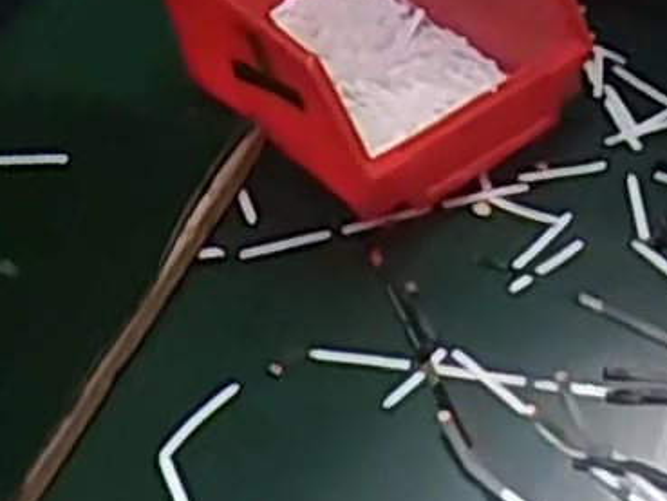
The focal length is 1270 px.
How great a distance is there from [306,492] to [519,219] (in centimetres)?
12.6

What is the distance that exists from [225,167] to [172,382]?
85 millimetres

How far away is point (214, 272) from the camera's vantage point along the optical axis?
0.436 m

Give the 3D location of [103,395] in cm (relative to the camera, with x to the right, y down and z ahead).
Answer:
(-6.9, 4.3, 39.5)

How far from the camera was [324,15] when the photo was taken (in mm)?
514

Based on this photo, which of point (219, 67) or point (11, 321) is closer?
point (11, 321)

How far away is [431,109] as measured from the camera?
1.512ft

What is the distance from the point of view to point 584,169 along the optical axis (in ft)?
1.488

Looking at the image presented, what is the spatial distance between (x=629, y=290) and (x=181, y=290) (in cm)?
14.7

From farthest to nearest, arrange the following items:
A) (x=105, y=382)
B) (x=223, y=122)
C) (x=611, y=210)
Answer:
1. (x=223, y=122)
2. (x=611, y=210)
3. (x=105, y=382)

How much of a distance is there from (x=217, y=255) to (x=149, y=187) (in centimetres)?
3.9

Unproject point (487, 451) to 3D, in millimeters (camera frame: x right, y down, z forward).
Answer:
(45, 58, 374)

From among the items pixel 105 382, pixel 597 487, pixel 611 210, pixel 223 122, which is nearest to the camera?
pixel 597 487

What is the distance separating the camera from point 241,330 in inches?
16.20

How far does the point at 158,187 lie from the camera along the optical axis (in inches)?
17.99

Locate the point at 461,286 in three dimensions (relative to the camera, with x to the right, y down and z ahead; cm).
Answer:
(4.2, 1.2, 41.6)

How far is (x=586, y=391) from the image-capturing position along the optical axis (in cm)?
38.5

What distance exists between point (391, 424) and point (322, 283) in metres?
0.061

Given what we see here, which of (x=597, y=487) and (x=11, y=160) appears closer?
(x=597, y=487)

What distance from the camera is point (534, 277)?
420 millimetres

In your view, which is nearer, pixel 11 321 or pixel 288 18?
pixel 11 321

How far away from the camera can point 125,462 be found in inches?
15.12

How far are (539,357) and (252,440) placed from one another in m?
0.091
